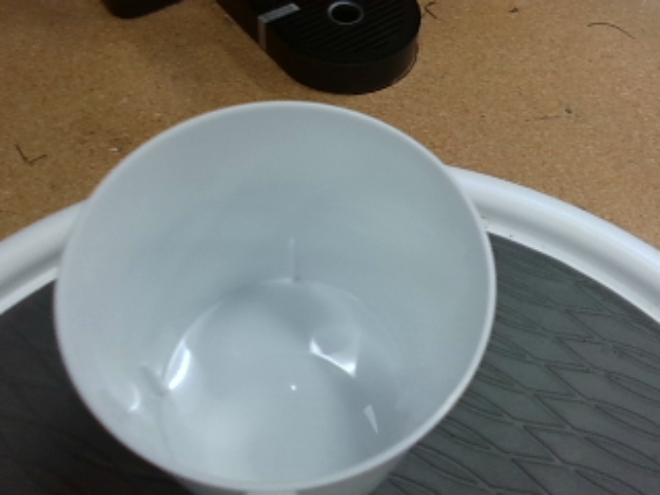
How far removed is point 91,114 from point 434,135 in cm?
24.9

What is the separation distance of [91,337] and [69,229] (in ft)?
0.285

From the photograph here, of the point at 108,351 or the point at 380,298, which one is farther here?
the point at 380,298

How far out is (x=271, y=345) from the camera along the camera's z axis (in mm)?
171

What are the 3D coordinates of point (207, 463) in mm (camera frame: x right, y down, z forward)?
(-32, 53, 155)

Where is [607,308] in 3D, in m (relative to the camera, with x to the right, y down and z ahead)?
(0.082, 0.019, 0.195)

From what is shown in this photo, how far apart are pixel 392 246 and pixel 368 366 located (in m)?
0.039

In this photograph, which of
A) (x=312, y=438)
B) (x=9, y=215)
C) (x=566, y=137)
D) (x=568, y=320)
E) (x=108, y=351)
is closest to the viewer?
(x=108, y=351)

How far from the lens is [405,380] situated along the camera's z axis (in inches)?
6.23

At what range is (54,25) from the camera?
0.507 m

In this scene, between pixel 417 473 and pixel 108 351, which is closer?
pixel 108 351

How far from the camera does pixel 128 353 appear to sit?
0.450 ft

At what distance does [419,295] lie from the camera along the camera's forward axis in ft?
0.468

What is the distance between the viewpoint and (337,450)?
6.22 inches

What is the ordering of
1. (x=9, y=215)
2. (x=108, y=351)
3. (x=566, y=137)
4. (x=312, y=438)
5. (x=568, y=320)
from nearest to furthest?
(x=108, y=351) < (x=312, y=438) < (x=568, y=320) < (x=9, y=215) < (x=566, y=137)

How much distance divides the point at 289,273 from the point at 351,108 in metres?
0.322

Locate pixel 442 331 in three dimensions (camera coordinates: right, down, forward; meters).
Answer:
(0.021, 0.018, 0.133)

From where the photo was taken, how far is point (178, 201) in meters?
0.131

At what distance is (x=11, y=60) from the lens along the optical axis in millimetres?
484

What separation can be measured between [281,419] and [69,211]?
0.090 metres

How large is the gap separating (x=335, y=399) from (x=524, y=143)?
13.79 inches

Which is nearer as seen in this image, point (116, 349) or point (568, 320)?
point (116, 349)

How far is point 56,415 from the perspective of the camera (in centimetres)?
17.0
